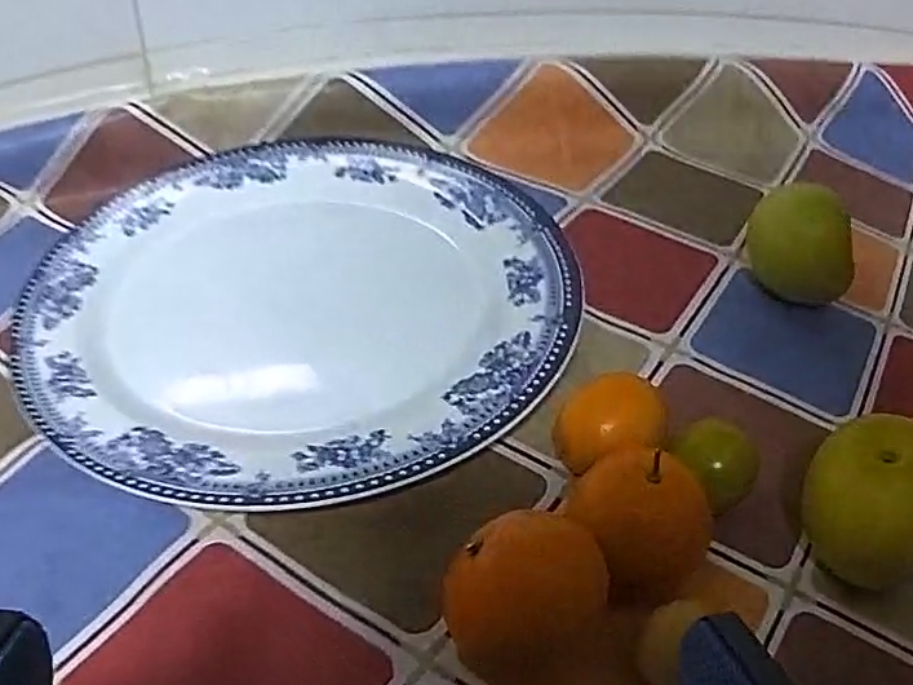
> If the large orange located at column 527, row 588 were nudged slightly to the left from the camera's view, would the large orange located at column 527, row 588 and the apple located at column 878, row 484 end up closer together or further apart?
further apart
> Which way, right or left, should the view swing so the shot moves off the apple located at column 878, row 484 and onto the large orange located at column 527, row 588?
left
> After rotating the image 180 degrees, would the large orange located at column 527, row 588 be shown lower than the apple located at column 878, row 484?
no
> If the left half of the photo were blacked out, could you still see the part of the blue-and-white plate located at column 276, row 326?
no
> Scanning the photo bottom row first and moving up, which gets encountered later, the apple located at column 878, row 484 or the large orange located at column 527, row 588?
the apple
